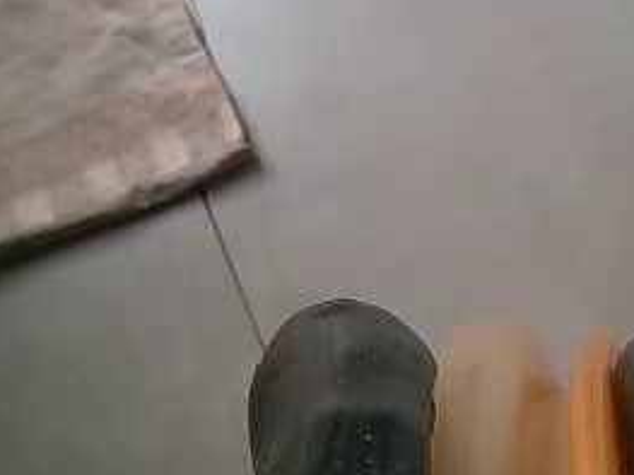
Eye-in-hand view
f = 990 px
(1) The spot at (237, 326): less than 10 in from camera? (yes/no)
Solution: no
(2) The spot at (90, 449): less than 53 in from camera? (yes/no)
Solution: yes
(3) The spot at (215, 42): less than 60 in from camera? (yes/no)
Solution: yes
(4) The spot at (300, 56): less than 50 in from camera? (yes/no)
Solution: yes
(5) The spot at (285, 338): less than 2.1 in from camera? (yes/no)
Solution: no
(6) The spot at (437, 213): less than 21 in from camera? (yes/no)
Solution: no
